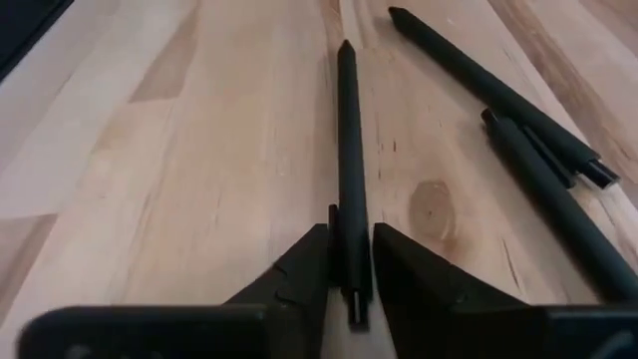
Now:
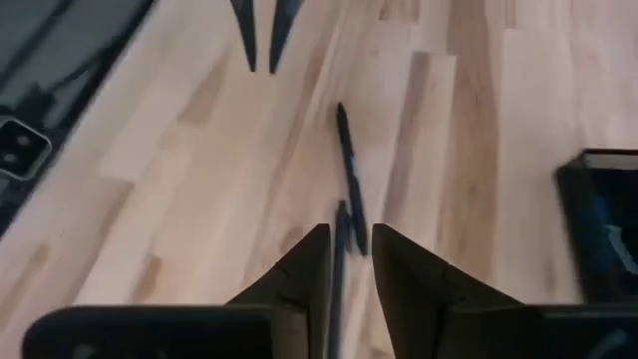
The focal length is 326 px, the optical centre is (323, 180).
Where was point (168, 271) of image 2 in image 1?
hidden
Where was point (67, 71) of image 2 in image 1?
out of view
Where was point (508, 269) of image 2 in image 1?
out of view
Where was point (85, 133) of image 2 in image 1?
out of view
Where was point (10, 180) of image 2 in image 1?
out of view
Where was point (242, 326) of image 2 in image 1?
on the gripper
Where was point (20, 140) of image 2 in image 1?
out of view
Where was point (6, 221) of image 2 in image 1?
out of view
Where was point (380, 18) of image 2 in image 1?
out of view
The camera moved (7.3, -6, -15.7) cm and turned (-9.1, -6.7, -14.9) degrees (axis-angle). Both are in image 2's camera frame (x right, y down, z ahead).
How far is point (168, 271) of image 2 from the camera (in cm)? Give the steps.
In image 1: hidden, so can't triangulate
Estimated depth ≈ 25.2 cm
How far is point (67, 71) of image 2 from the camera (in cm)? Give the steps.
In image 1: out of view, so can't triangulate
Estimated depth ≈ 35.1 cm
